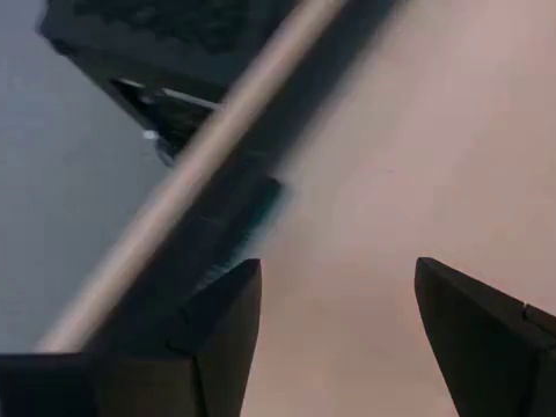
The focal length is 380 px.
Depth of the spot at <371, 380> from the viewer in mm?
137 millimeters.

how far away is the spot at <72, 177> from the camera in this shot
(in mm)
929 millimeters.

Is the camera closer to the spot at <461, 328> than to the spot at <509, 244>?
Yep.

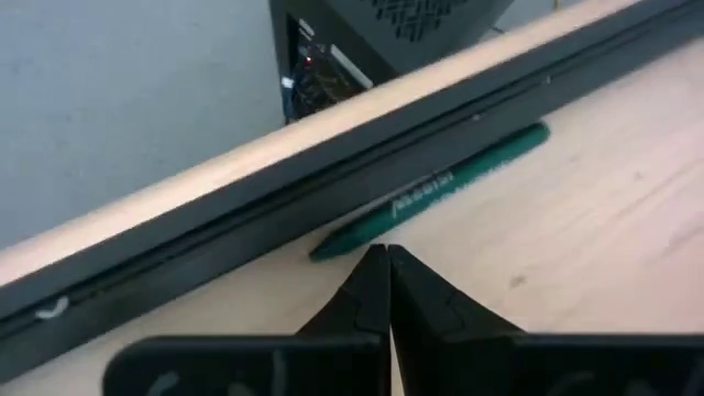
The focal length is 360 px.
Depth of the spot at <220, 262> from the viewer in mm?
92 millimeters.

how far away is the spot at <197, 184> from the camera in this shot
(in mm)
87 millimeters.

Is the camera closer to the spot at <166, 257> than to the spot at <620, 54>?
Yep.

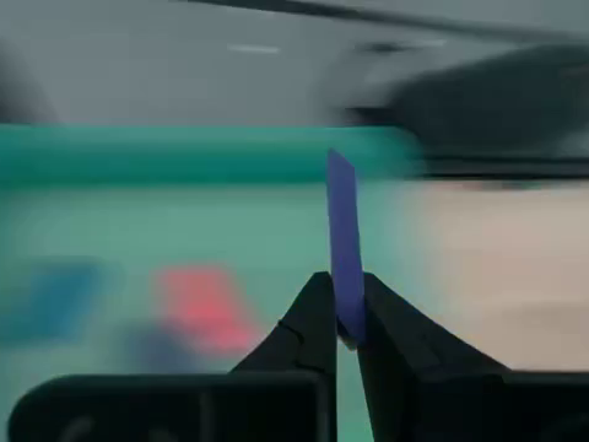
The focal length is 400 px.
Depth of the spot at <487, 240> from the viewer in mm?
343 millimeters.

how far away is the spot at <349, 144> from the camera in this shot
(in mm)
263 millimeters.

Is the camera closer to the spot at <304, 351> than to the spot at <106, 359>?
Yep.

